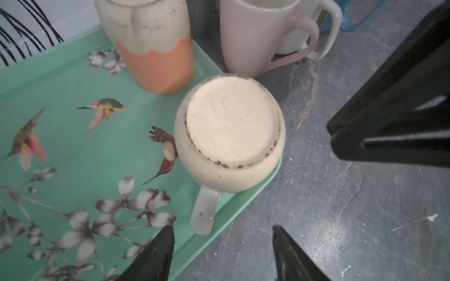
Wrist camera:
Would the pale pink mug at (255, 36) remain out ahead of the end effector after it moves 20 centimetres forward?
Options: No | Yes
No
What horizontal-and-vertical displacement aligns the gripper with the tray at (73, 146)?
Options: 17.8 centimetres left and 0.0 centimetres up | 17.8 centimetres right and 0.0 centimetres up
17.8 centimetres left and 0.0 centimetres up
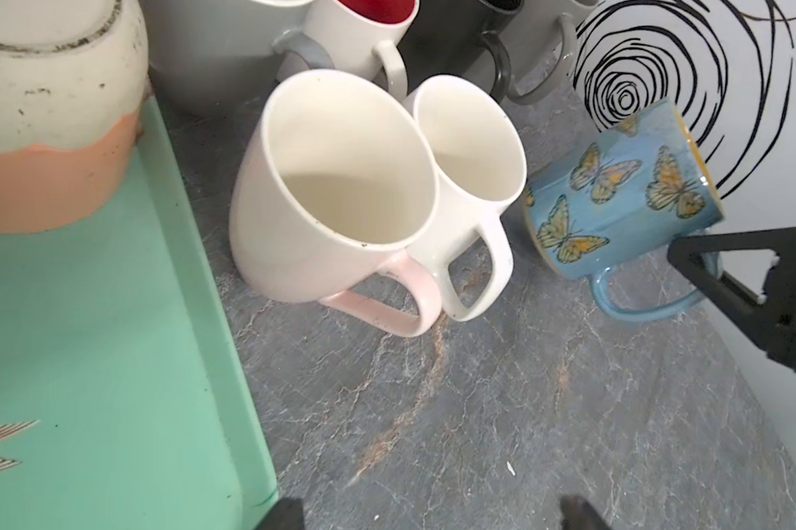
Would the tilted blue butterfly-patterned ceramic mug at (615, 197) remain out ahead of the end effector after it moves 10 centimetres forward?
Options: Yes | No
Yes
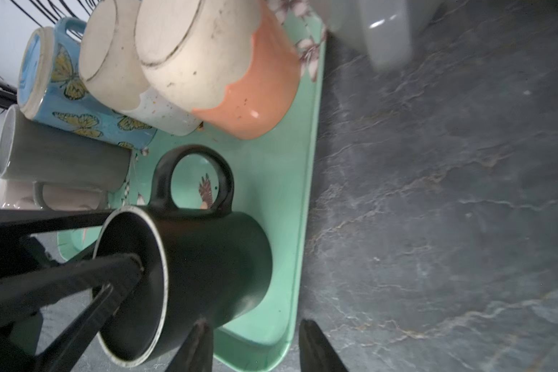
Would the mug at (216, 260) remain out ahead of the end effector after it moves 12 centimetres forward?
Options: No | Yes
No
